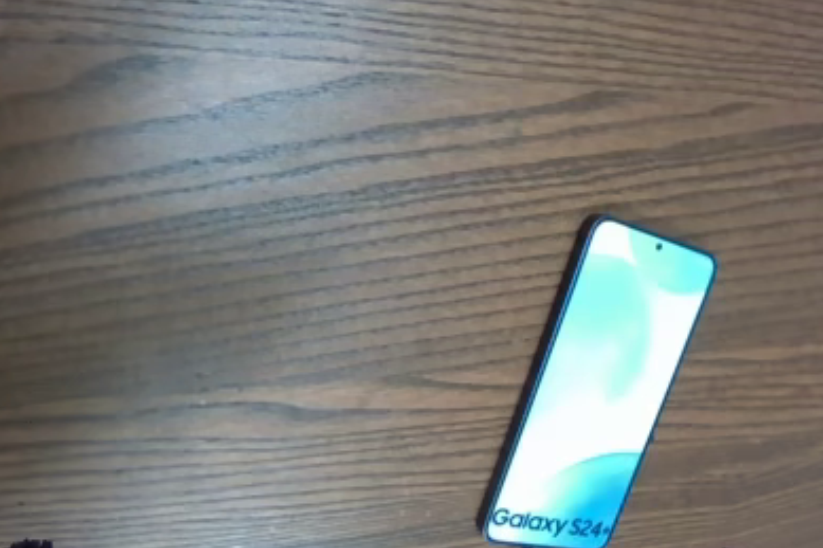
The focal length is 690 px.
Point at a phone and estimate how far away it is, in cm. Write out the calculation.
Pixel: (599, 386)
Opposite edges: (538, 546), (655, 235)
Span in pixels = √((655 - 538)² + (546 - 235)²) = 332 px
Actual span ≈ 15.5 cm
Distance = focal length · actual span / span in pixels = 690 · 15.5 / 332 = 32.2 cm
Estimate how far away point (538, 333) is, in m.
0.31
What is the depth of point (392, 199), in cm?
26.8
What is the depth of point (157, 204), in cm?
23.9
